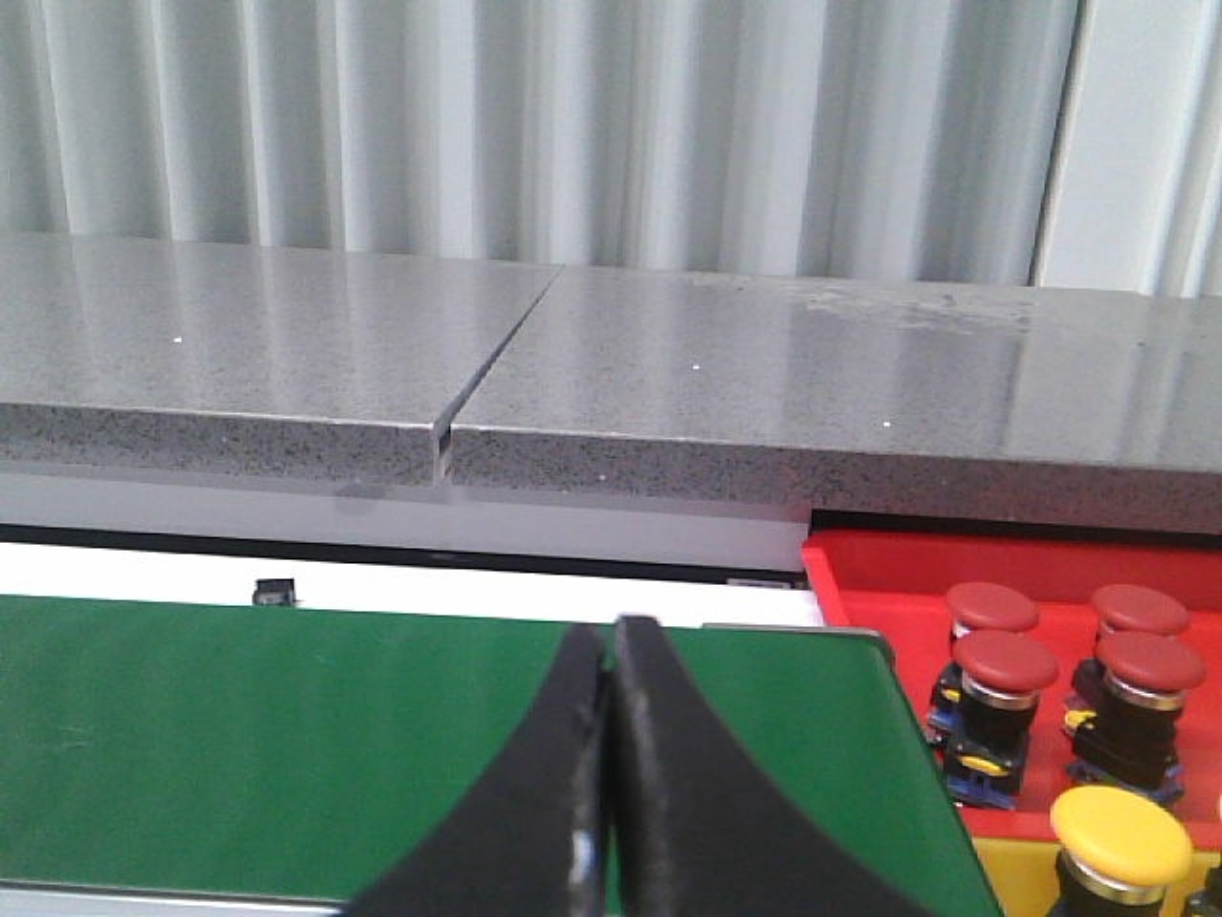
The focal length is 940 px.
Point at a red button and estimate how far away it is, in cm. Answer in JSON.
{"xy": [1003, 660], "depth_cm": 36.4}
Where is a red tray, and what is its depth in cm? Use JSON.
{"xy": [881, 581], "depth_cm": 56.3}
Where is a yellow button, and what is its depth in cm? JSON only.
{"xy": [1127, 839], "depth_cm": 27.6}
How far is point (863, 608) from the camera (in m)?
0.548
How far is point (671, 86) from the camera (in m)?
1.047
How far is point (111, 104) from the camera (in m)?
1.134
